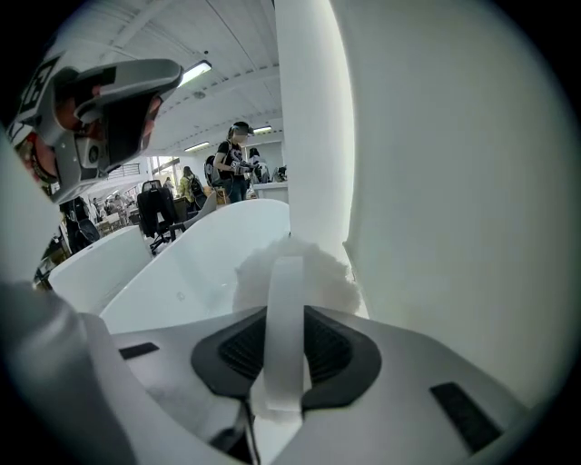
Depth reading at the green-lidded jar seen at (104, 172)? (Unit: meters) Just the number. Not in the image
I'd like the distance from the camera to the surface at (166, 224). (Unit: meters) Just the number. 1.940
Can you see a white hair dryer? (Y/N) N
